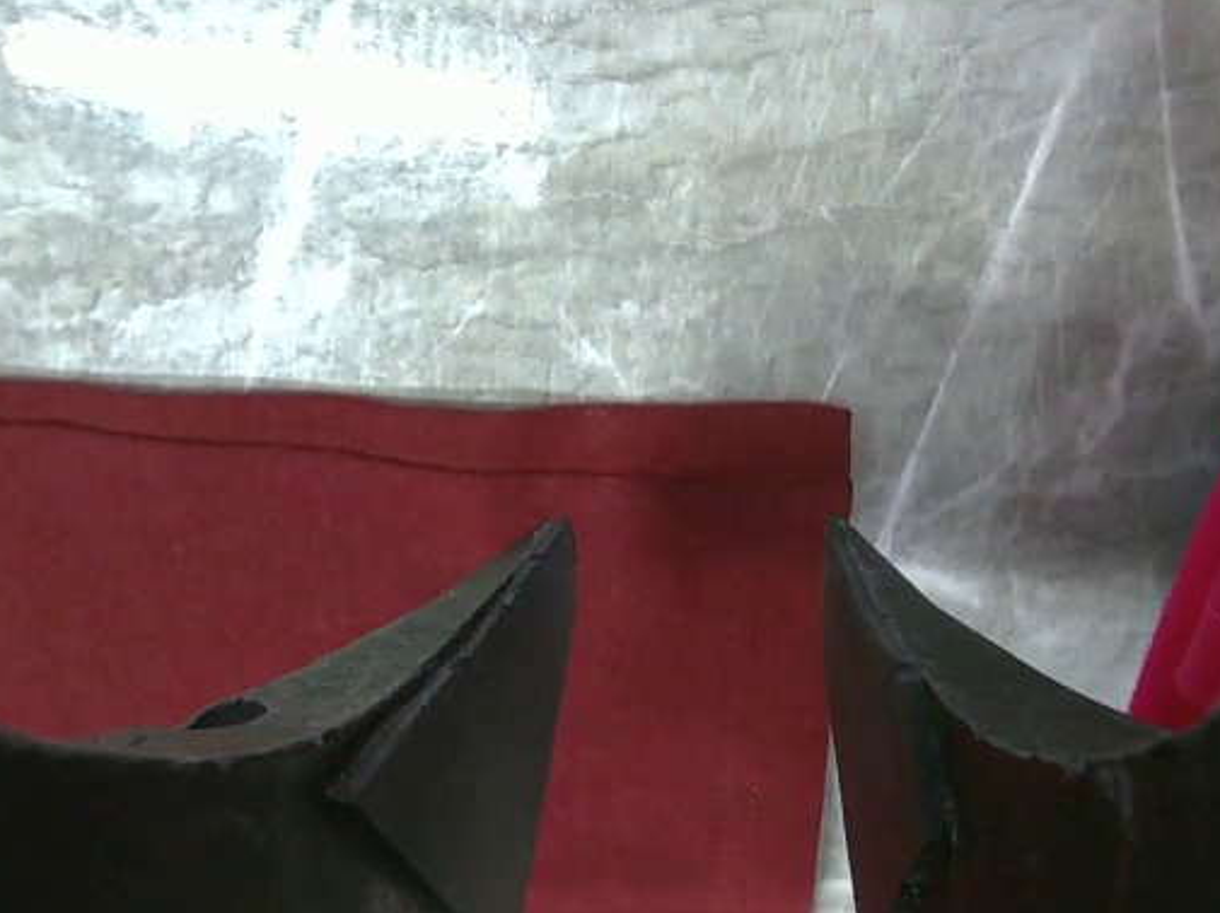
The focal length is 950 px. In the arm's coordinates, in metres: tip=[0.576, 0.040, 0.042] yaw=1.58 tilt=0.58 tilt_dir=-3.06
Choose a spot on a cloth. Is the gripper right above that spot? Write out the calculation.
Cloth: pixel (153, 554)
Where the gripper would land: (705, 493)
Gap right in the image: about -0.106 m
Gap up in the image: about -0.014 m
Image right, in the arm's axes = (cos(yaw), sin(yaw)) = (cos(1.58), sin(1.58)) = (-0.009, 1.000)
Image up, in the arm's axes = (-sin(yaw), cos(yaw)) = (-1.000, -0.009)
Move = gap right * image right + gap up * image up = -0.106 * (-0.009, 1.000) + (-0.014) * (-1.000, -0.009) = (0.015, -0.106) m
Goal = tip + move = (0.576, 0.040) + (0.015, -0.106) = (0.591, -0.066) m
Length of the move = sqrt(0.015^2 + (-0.106)^2) = 0.107 m
Lined up (within 0.02 m)? 0.107 >= 0.02, so no
